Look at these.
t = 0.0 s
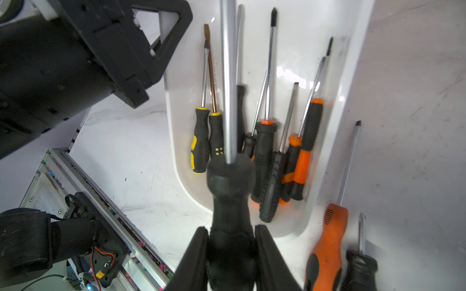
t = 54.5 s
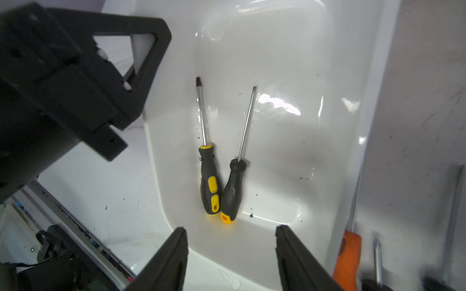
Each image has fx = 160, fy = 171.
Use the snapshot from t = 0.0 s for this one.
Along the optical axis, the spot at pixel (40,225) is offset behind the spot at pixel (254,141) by 5.2 centimetres.
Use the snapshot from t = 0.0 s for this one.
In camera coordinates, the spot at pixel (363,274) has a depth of 15.6 centimetres.
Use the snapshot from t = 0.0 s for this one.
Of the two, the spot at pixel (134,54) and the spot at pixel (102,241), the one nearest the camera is the spot at pixel (134,54).
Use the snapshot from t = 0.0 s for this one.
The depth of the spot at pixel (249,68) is 19.9 centimetres.
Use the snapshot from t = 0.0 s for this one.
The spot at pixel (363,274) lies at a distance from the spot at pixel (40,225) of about 43.2 centimetres.
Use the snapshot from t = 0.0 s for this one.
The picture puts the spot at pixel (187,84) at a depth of 19.8 centimetres.
